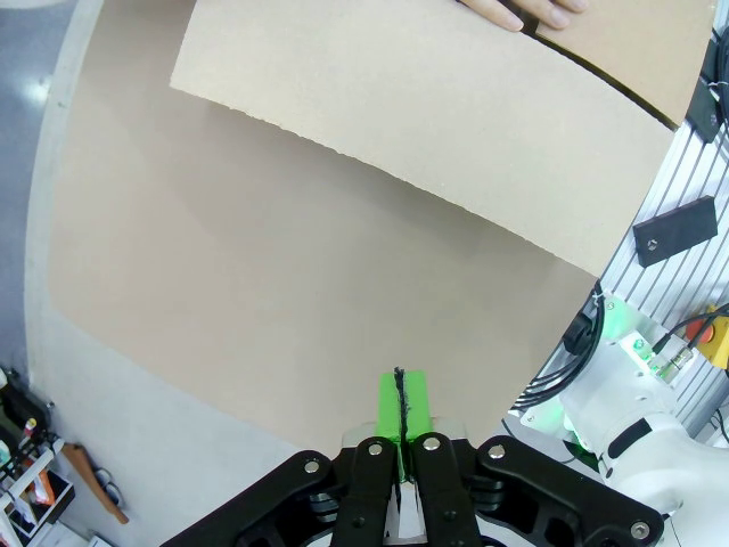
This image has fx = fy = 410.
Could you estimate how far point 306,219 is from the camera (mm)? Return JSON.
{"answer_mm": 376}

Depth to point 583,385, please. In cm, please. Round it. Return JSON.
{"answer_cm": 50}

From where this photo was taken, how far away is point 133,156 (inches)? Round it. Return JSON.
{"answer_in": 15}

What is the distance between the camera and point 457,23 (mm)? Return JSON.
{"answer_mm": 205}

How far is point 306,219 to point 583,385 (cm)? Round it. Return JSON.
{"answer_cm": 42}

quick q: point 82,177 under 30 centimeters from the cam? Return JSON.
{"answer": false}

